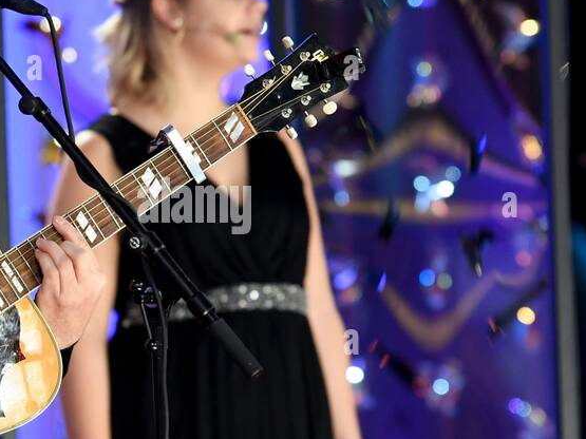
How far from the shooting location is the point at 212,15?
7.28 metres

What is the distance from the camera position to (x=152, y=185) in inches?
209

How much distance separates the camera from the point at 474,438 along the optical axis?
8.00 metres

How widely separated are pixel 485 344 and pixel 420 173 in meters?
0.46

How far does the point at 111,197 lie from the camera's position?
4893 millimetres

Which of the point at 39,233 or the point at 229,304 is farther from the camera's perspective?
the point at 229,304

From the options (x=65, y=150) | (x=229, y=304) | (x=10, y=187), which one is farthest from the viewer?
(x=10, y=187)

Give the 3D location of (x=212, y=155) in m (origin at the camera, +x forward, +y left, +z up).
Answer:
(5.36, 0.14, 0.11)

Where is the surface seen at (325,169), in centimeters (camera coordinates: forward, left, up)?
(800, -8, 13)

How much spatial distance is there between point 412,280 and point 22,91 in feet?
11.1

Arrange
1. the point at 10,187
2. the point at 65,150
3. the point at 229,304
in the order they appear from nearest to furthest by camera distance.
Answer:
the point at 65,150, the point at 229,304, the point at 10,187

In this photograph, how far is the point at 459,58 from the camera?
7987mm

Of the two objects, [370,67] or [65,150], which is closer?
[65,150]

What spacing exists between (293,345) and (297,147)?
2.28 ft

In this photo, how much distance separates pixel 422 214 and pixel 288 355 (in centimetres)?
109

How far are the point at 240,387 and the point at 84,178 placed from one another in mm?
2239

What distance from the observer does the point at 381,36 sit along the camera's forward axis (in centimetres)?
809

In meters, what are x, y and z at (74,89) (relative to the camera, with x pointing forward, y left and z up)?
(8.59, 0.60, 0.36)

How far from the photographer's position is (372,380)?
8.04 metres

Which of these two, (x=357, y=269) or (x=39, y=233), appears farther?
(x=357, y=269)

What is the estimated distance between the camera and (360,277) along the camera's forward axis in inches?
316

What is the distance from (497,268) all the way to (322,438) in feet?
3.25

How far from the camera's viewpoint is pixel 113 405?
7.15 metres
